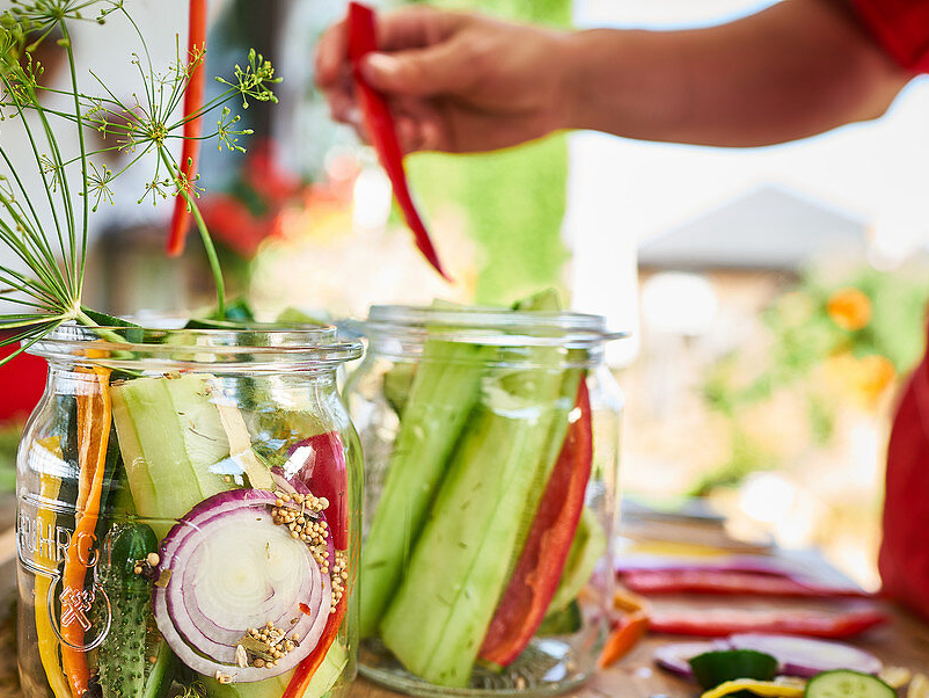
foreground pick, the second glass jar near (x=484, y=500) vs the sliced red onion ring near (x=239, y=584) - the sliced red onion ring
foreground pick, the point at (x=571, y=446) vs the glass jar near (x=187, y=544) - the glass jar near (x=187, y=544)
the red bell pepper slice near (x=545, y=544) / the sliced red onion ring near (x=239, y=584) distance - 14.0 cm
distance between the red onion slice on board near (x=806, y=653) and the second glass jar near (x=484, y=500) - 15.9 cm
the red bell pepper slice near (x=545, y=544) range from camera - 51.3 cm
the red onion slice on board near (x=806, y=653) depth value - 55.6 cm
